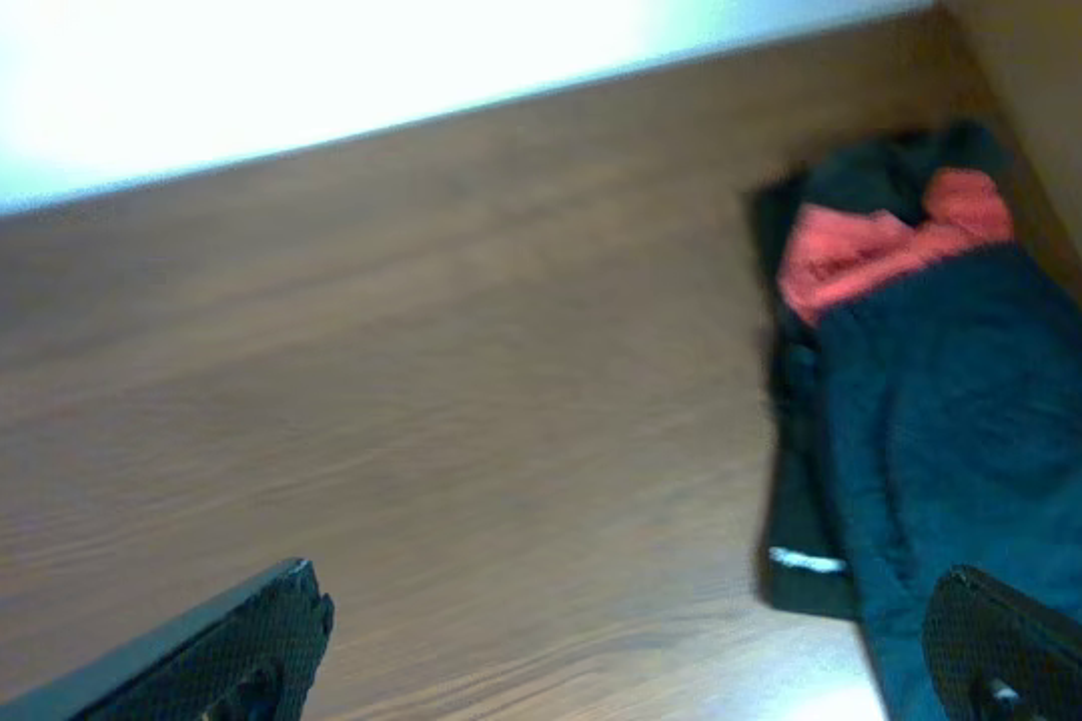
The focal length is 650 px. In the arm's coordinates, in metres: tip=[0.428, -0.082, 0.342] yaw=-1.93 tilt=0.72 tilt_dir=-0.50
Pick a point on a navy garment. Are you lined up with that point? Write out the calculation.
Navy garment: pixel (1004, 467)
Going straight down, the gripper lands at: (562, 559)
Offset right in the image ≈ 0.287 m
Offset up in the image ≈ 0.059 m
Image right, in the arm's axes = (cos(yaw), sin(yaw)) = (cos(-1.93), sin(-1.93)) = (-0.352, -0.936)
Image up, in the arm's axes = (-sin(yaw), cos(yaw)) = (0.936, -0.352)
Move = offset right × image right + offset up × image up = 0.287 × (-0.352, -0.936) + 0.059 × (0.936, -0.352) = (-0.046, -0.289) m
Goal = tip + move = (0.428, -0.082) + (-0.046, -0.289) = (0.382, -0.371) m
Length of the move = √((-0.046)² + (-0.289)²) = 0.293 m
Lined up (within 0.02 m)? 0.293 ≥ 0.02, so no
